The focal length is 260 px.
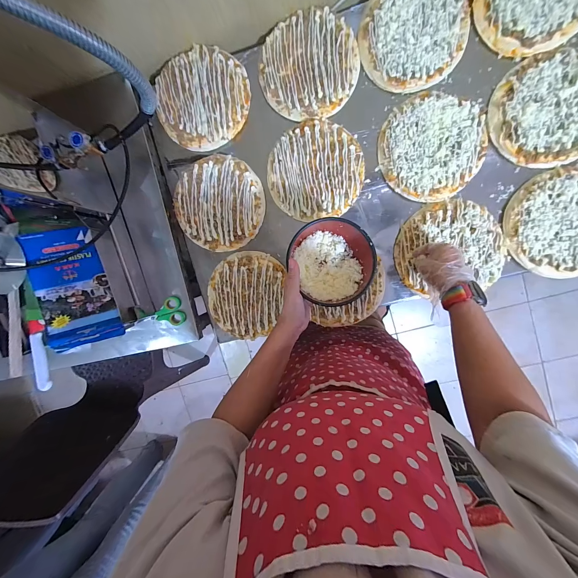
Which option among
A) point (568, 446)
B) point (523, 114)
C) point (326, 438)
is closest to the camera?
point (326, 438)

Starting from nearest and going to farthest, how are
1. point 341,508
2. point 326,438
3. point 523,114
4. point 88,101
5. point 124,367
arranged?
point 341,508, point 326,438, point 523,114, point 88,101, point 124,367

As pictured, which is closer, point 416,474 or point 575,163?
point 416,474

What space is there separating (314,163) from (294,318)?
337 millimetres

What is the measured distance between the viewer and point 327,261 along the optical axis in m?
0.470

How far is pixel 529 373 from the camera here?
1.302m

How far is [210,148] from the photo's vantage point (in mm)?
556

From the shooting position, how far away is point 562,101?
18.38 inches

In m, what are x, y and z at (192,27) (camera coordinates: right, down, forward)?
(-0.192, -0.521, 0.509)

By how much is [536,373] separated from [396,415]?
1.540 meters

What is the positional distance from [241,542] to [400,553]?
0.384 ft

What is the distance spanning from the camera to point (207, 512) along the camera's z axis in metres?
0.214

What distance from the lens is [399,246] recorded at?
54.2 cm

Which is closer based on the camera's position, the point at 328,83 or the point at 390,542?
the point at 390,542

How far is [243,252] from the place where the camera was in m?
0.581

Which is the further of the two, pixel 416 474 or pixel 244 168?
pixel 244 168

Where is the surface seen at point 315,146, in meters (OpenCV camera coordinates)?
(0.054, -0.296, 0.531)

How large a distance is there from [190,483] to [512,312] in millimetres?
1590

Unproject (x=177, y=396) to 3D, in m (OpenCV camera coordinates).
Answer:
(-0.649, 0.624, 1.486)

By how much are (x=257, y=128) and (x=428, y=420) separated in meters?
0.687

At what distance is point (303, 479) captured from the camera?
19.8 cm

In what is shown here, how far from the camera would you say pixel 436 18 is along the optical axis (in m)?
0.485

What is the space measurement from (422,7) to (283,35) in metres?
0.267
